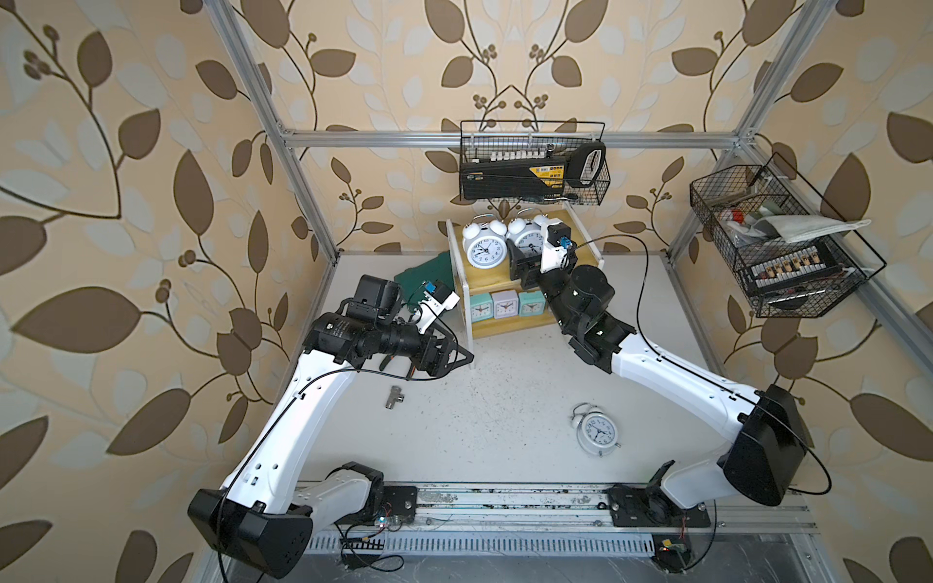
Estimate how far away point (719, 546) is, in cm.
70.7
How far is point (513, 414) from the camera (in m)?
0.89
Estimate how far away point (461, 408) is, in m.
0.90
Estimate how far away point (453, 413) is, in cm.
88.6
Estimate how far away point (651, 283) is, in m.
1.16
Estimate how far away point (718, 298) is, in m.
1.04
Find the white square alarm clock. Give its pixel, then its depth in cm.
(505, 303), 84.7 cm
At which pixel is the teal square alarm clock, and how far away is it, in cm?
(480, 304), 83.7 cm
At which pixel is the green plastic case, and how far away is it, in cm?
(409, 282), 111.0 cm
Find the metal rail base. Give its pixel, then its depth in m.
(540, 519), 0.745 m
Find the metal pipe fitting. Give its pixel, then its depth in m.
(396, 395), 0.898 m
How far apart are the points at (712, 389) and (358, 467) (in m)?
0.62
